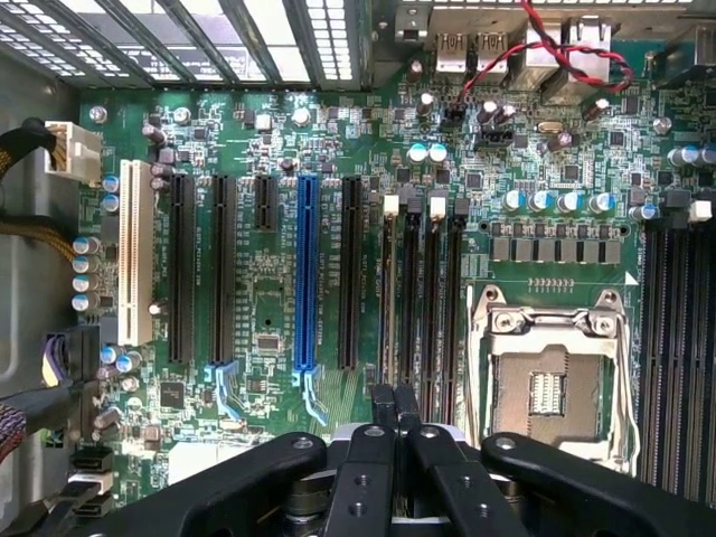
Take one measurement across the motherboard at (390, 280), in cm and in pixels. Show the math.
True span ≈ 26.8 cm
Endpoints: (77, 300), (642, 264)
Span in pixels = √((642 - 77)² + (300 - 264)²) = 566 px
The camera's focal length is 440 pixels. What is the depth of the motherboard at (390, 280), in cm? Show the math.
Distance from the camera = focal length × true span / span in pixels = 440 × 26.8 / 566 = 20.8 cm
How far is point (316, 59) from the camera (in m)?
0.178
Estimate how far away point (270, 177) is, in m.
0.205
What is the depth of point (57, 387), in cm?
16.2
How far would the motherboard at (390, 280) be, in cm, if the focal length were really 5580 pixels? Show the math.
Distance from the camera = focal length × true span / span in pixels = 5580 × 26.8 / 566 = 264.2 cm
